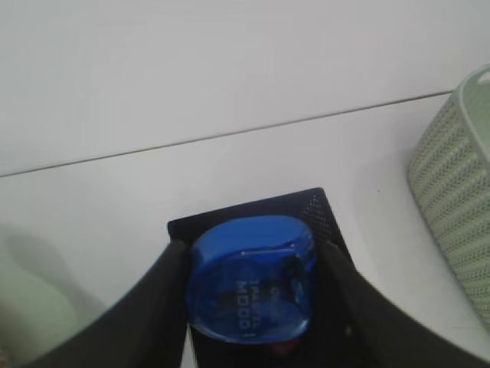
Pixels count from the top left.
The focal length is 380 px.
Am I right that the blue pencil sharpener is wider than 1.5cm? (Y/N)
Y.

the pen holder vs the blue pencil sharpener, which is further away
Out of the pen holder and the blue pencil sharpener, the one further from the camera is the pen holder.

